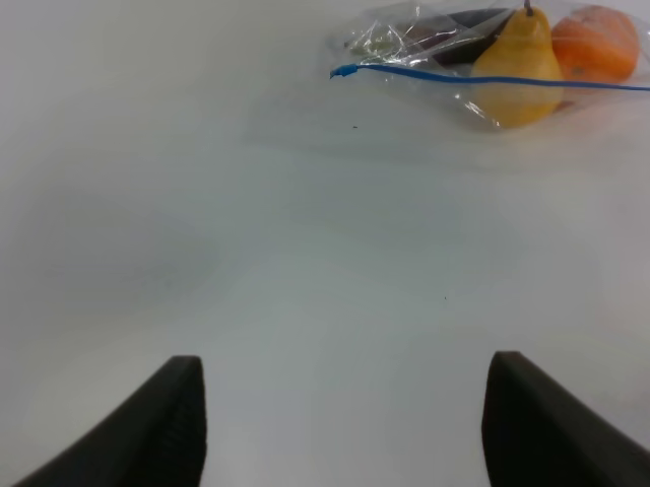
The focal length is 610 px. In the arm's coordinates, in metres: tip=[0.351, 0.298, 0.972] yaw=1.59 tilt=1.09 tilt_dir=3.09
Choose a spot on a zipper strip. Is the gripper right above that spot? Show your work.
Zipper strip: at (341, 72)
Going straight down, the gripper lands: below the picture
Gap right in the picture ≈ 0.032 m
Gap up in the picture ≈ 0.373 m
Picture right, in the arm's axes = (cos(yaw), sin(yaw)) = (cos(1.59), sin(1.59)) = (-0.019, 1.000)
Picture up, in the arm's axes = (-sin(yaw), cos(yaw)) = (-1.000, -0.019)
Move = gap right × picture right + gap up × picture up = 0.032 × (-0.019, 1.000) + 0.373 × (-1.000, -0.019) = (-0.374, 0.025) m
New position = tip + move = (0.351, 0.298) + (-0.374, 0.025) = (-0.023, 0.323) m
Length of the move = √((-0.374)² + 0.025²) = 0.375 m
Lined up (within 0.02 m)? 0.375 ≥ 0.02, so no
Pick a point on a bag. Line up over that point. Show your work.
Bag: at (488, 55)
Going straight down, the gripper lands: below the picture
Gap right in the picture ≈ 0.138 m
Gap up in the picture ≈ 0.353 m
Picture right, in the arm's axes = (cos(yaw), sin(yaw)) = (cos(1.59), sin(1.59)) = (-0.019, 1.000)
Picture up, in the arm's axes = (-sin(yaw), cos(yaw)) = (-1.000, -0.019)
Move = gap right × picture right + gap up × picture up = 0.138 × (-0.019, 1.000) + 0.353 × (-1.000, -0.019) = (-0.356, 0.131) m
New position = tip + move = (0.351, 0.298) + (-0.356, 0.131) = (-0.005, 0.429) m
Length of the move = √((-0.356)² + 0.131²) = 0.379 m
Lined up already (within 0.02 m)? 0.379 ≥ 0.02, so no
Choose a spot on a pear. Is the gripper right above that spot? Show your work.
Pear: at (521, 61)
Going straight down, the gripper lands: below the picture
Gap right in the picture ≈ 0.158 m
Gap up in the picture ≈ 0.337 m
Picture right, in the arm's axes = (cos(yaw), sin(yaw)) = (cos(1.59), sin(1.59)) = (-0.019, 1.000)
Picture up, in the arm's axes = (-sin(yaw), cos(yaw)) = (-1.000, -0.019)
Move = gap right × picture right + gap up × picture up = 0.158 × (-0.019, 1.000) + 0.337 × (-1.000, -0.019) = (-0.340, 0.152) m
New position = tip + move = (0.351, 0.298) + (-0.340, 0.152) = (0.011, 0.450) m
Length of the move = √((-0.340)² + 0.152²) = 0.372 m
Lined up (within 0.02 m)? 0.372 ≥ 0.02, so no
